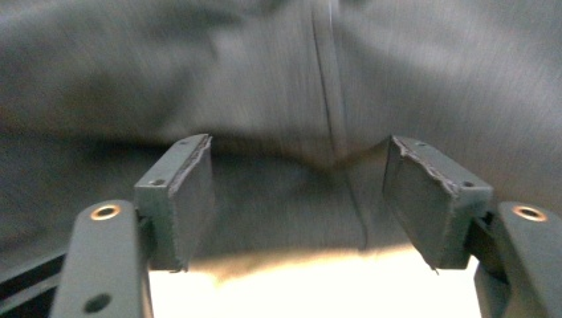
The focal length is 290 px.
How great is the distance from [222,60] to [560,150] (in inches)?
5.12

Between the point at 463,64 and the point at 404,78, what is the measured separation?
2.2cm

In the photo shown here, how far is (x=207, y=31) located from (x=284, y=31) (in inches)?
1.03

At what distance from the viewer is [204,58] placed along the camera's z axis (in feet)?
0.326

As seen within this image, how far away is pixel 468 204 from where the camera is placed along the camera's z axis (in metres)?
0.069

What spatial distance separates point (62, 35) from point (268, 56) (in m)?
0.070

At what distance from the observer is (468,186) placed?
0.071 m

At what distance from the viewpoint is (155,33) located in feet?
0.318

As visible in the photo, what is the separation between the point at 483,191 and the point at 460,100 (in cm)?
4.8

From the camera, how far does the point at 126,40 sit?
0.318ft

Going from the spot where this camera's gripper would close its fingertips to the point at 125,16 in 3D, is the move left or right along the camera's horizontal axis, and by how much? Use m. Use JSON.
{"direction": "left", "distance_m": 0.062}

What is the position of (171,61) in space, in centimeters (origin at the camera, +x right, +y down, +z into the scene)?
(-3.8, -3.4, 9.9)

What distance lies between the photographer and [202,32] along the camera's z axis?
0.097m

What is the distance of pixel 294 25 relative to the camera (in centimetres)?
9.7

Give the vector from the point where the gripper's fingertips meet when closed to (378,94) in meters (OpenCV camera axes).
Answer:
(0.025, -0.025, -0.009)

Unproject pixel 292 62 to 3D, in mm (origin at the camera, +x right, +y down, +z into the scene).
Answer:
(4, -33, 100)

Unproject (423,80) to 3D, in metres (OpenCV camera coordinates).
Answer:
(0.050, -0.028, 0.100)

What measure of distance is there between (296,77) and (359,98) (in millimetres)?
24

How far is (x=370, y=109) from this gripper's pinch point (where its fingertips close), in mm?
31

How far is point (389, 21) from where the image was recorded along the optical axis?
0.322 ft

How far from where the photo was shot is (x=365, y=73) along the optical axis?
0.100 metres
